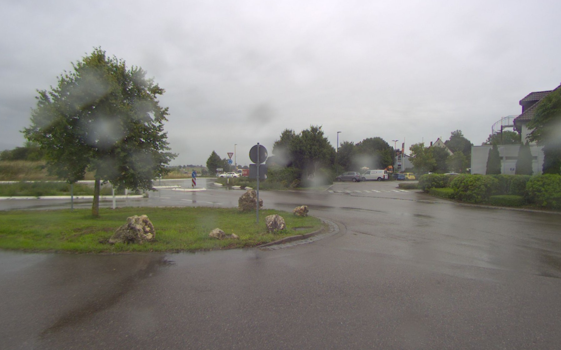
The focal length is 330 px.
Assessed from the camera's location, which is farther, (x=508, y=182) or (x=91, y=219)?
(x=508, y=182)

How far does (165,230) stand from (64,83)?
6.27 m

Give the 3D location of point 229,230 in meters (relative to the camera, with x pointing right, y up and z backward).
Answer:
(-1.31, -1.38, -8.47)

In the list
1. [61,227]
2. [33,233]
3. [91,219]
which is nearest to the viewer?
[33,233]

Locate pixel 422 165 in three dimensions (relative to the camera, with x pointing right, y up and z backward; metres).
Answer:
(13.37, 0.87, -31.59)

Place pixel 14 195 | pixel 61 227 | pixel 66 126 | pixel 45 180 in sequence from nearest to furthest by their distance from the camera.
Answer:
pixel 61 227 < pixel 66 126 < pixel 14 195 < pixel 45 180

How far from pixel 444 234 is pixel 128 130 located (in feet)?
32.7

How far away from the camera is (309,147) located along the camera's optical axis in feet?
111

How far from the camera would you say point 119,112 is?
10707 mm

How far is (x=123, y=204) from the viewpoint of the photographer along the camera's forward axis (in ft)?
55.2

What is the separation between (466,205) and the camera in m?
20.4

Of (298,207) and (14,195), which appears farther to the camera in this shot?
(14,195)

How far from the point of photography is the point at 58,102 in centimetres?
1023

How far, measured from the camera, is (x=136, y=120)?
11.7 metres

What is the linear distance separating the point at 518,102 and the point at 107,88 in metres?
42.8

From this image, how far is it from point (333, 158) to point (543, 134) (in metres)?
37.1

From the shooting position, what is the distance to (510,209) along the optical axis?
18551 millimetres

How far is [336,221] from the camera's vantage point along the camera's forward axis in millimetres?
10744

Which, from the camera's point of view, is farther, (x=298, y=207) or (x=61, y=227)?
(x=298, y=207)

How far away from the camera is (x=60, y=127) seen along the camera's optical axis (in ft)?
33.0

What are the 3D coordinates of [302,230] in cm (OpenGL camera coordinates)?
(53, -129, -805)

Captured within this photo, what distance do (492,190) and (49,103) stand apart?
24.4 m

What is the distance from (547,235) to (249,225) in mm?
8056
